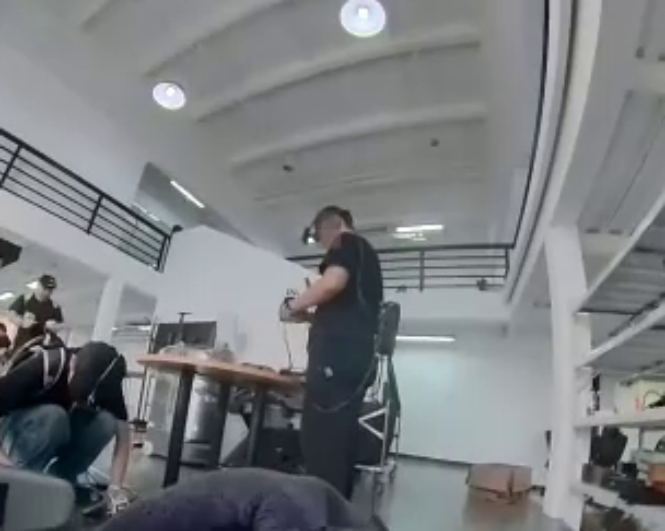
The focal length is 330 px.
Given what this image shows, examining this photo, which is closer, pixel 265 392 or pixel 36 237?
pixel 265 392

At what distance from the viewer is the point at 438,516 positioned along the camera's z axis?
5.568ft

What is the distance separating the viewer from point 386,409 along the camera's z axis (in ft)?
8.46

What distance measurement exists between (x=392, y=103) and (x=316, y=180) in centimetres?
247.3

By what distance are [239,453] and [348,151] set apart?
20.404ft

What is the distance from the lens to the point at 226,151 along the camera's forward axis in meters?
7.28

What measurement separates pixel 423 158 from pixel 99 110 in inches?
234.64

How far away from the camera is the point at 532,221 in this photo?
3.21 metres

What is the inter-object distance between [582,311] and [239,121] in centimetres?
648.3

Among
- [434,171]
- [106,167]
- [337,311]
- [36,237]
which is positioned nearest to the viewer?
[337,311]

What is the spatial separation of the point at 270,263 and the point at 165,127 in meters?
3.94

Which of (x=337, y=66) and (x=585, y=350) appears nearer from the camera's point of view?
(x=585, y=350)

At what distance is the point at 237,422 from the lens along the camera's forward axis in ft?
6.94

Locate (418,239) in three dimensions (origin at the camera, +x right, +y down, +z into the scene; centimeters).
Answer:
(217.2, -70.0, 858.5)

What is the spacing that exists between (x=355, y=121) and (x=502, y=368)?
513.5 cm

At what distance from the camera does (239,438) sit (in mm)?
2056

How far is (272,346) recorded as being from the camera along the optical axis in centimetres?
406.7

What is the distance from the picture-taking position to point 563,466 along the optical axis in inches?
73.01

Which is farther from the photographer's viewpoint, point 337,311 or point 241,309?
point 241,309

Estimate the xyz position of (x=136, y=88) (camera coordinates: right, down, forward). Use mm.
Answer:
(-3418, -3506, 5498)

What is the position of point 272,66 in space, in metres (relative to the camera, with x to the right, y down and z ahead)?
(-0.916, -3.443, 5.524)

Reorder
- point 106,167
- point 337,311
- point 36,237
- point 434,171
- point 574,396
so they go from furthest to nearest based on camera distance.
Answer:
point 434,171 → point 106,167 → point 36,237 → point 574,396 → point 337,311

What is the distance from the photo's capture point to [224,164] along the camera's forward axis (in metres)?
7.61
